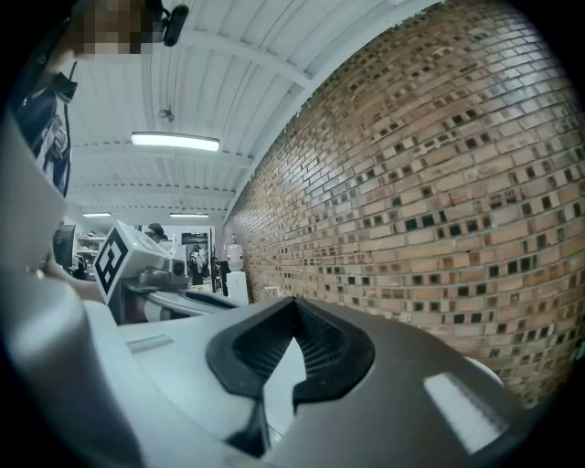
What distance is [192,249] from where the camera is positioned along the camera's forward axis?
3.90 meters

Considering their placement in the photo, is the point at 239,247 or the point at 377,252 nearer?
the point at 377,252

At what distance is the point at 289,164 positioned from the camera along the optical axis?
49.44 inches

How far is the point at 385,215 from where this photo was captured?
583mm

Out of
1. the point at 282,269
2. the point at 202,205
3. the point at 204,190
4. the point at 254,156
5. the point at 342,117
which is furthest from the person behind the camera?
the point at 202,205

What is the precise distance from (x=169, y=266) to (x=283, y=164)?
55.45 inches

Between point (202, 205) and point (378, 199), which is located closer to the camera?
point (378, 199)

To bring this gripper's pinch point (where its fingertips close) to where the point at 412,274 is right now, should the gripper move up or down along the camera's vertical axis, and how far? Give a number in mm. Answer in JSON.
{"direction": "down", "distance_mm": 137}

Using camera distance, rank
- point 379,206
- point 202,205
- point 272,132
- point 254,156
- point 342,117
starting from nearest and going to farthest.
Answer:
point 379,206
point 342,117
point 272,132
point 254,156
point 202,205

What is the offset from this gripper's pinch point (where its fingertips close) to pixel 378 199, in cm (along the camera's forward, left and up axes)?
(50.0, -40.9, 20.2)

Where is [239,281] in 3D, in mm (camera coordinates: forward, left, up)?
(2002, 894, -795)

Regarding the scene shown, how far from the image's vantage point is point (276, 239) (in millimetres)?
1439

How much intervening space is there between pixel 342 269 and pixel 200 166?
3.04m

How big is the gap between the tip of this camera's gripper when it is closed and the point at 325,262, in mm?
824

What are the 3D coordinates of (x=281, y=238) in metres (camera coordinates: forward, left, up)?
(1.351, 0.140, -0.077)

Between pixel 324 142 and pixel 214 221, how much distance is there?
15.613 feet

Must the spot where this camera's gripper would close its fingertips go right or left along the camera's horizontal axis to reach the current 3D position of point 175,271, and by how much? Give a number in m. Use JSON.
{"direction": "left", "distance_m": 0.139}

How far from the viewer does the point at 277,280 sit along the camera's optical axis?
143.8cm

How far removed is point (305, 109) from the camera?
1047 mm

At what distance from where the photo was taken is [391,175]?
0.55 metres

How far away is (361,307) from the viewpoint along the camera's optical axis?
2.168ft

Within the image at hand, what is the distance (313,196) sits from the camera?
0.99m

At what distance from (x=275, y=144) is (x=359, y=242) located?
1484 millimetres

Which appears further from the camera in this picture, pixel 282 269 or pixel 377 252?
pixel 282 269

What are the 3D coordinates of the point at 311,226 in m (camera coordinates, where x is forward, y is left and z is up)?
(1.008, -0.111, 0.030)

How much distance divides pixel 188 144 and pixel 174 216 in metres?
3.11

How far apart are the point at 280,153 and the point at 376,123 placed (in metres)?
1.07
